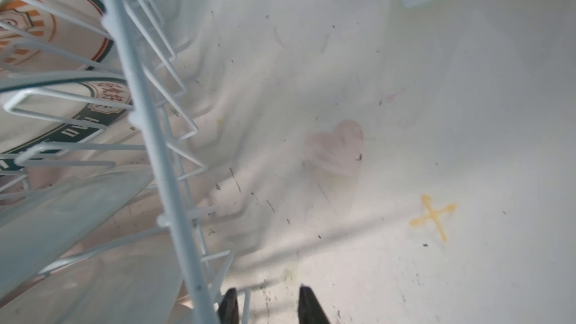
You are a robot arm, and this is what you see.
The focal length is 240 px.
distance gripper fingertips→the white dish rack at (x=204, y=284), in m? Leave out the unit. 0.044
